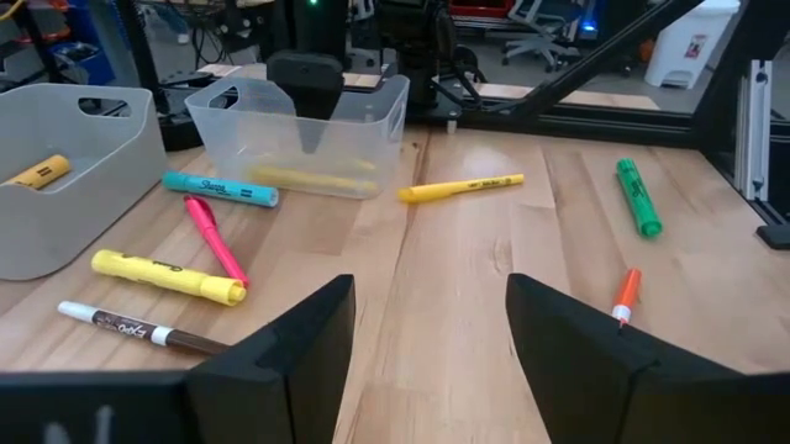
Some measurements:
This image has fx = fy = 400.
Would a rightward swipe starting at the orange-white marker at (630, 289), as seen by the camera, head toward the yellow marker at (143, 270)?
no

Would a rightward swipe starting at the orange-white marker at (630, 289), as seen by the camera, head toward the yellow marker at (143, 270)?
no

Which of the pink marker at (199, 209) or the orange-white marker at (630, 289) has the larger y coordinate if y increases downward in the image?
the orange-white marker

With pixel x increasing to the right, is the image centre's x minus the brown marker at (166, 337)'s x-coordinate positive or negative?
positive

